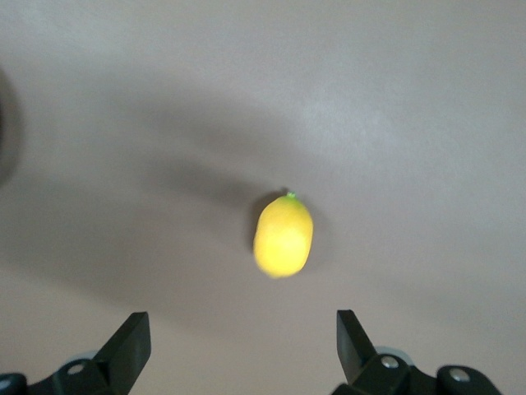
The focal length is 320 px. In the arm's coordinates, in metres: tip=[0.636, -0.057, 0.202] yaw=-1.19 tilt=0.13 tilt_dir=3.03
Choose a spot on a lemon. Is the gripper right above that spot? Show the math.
Lemon: pixel (283, 230)
Going straight down, the gripper lands at: (262, 220)
Offset right in the image ≈ 0.021 m
Offset up in the image ≈ -0.006 m
Image right, in the arm's axes = (cos(yaw), sin(yaw)) = (cos(-1.19), sin(-1.19)) = (0.372, -0.928)
Image up, in the arm's axes = (-sin(yaw), cos(yaw)) = (0.928, 0.372)
Move = offset right × image right + offset up × image up = 0.021 × (0.372, -0.928) + (-0.006) × (0.928, 0.372) = (0.002, -0.022) m
Target = tip + move = (0.636, -0.057) + (0.002, -0.022) = (0.638, -0.079) m
Distance to move = √(0.002² + (-0.022)²) = 0.022 m
Lined up (within 0.02 m)? 0.022 ≥ 0.02, so no
